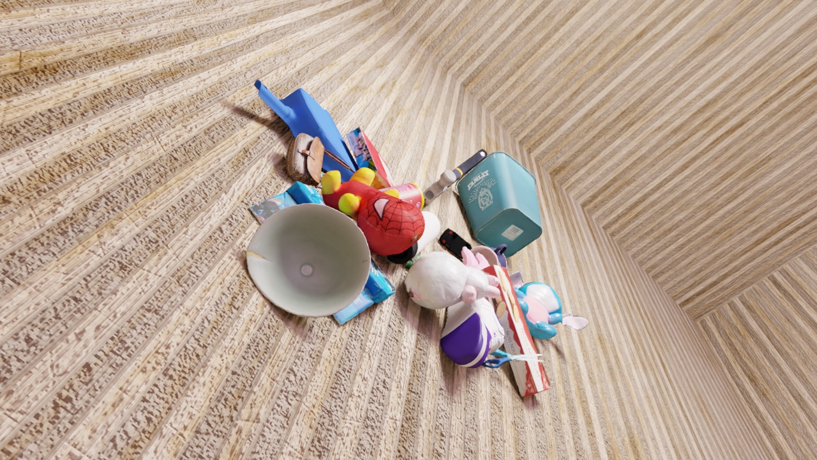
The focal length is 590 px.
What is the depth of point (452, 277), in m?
1.053
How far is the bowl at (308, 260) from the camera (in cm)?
86.5
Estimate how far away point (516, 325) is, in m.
1.202
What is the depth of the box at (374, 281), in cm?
96.4
